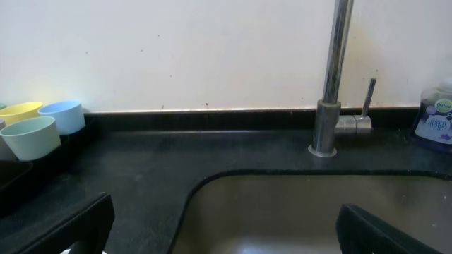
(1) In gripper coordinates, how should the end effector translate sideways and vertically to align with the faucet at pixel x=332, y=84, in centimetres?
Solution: You'd move 16.7 cm right and 3.6 cm down.
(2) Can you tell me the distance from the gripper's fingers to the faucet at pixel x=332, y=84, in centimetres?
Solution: I'd put it at 34.1 cm.
